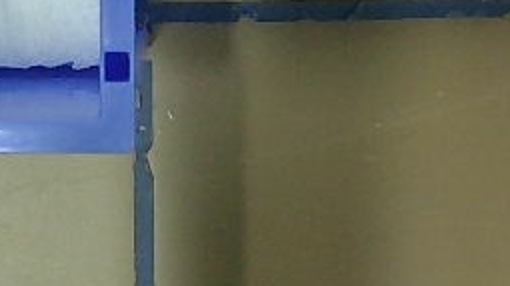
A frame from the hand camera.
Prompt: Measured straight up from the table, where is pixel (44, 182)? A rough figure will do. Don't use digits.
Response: Zero centimetres

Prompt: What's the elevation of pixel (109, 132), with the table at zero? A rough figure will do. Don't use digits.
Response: Fourteen centimetres

